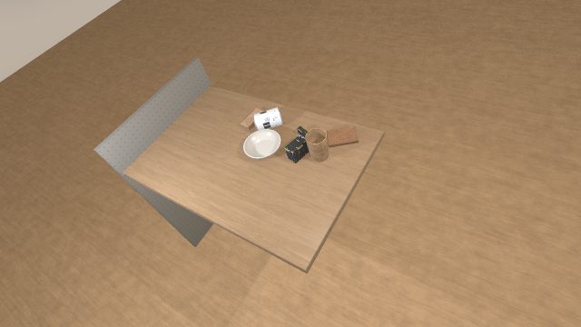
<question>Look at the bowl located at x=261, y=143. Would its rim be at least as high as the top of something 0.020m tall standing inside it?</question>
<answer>Yes</answer>
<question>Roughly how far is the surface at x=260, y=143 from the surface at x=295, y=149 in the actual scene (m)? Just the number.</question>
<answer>0.188</answer>
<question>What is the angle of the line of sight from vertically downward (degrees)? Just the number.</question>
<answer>40</answer>
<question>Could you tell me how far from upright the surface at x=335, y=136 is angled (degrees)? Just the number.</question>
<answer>90</answer>
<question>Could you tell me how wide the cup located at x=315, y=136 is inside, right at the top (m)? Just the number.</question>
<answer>0.069</answer>
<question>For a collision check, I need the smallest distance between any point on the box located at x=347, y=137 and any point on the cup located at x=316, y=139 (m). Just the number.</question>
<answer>0.016</answer>
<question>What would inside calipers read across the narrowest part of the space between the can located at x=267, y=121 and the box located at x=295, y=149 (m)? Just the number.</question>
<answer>0.130</answer>
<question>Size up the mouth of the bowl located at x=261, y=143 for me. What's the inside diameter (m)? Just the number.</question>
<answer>0.139</answer>
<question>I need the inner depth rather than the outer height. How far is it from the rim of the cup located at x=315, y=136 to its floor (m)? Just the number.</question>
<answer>0.099</answer>
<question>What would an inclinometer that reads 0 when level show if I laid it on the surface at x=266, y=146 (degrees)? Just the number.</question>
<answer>0</answer>
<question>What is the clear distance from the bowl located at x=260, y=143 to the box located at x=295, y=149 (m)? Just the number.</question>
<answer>0.039</answer>
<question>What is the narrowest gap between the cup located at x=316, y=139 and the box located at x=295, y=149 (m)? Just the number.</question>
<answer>0.010</answer>
